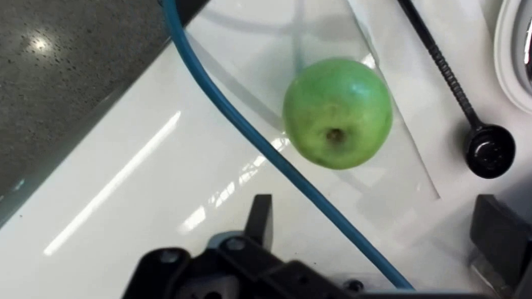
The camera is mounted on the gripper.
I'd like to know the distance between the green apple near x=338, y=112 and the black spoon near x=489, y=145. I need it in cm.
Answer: 14.7 centimetres
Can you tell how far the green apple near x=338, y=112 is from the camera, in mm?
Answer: 215 millimetres
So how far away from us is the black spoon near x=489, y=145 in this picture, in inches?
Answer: 11.5 inches
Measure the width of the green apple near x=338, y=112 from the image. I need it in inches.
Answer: 2.7 inches
